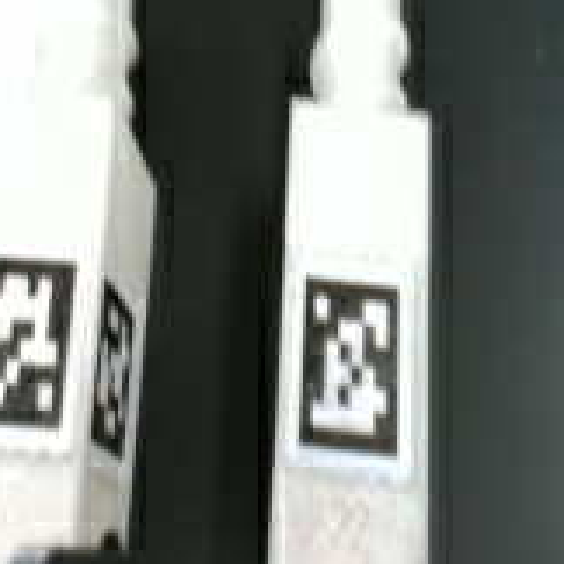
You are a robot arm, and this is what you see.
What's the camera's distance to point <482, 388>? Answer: 13.7 centimetres
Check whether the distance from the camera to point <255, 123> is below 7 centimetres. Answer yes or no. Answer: no
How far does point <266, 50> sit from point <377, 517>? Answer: 8.6 centimetres
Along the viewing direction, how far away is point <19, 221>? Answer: 12.0 centimetres
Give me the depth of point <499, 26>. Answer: 15.5 centimetres
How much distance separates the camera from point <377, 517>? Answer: 10.3 centimetres
